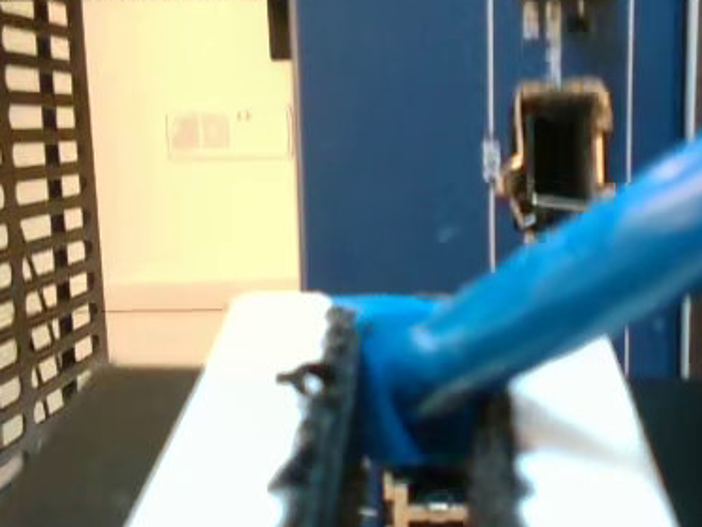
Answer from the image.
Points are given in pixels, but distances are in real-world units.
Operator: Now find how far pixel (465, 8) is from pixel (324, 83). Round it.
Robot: about 2 cm
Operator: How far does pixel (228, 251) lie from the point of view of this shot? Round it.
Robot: about 290 cm
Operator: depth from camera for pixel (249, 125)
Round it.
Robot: about 275 cm
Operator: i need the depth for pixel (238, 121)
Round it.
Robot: about 274 cm
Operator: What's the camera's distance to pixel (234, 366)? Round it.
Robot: about 10 cm
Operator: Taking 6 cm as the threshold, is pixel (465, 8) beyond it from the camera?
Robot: yes
